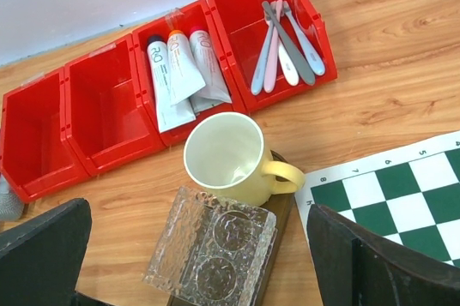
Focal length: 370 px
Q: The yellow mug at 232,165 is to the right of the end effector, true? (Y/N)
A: Y
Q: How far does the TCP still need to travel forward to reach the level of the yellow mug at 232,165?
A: 7.5 inches
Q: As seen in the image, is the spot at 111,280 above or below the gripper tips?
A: below
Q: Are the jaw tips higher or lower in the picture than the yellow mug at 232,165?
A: lower
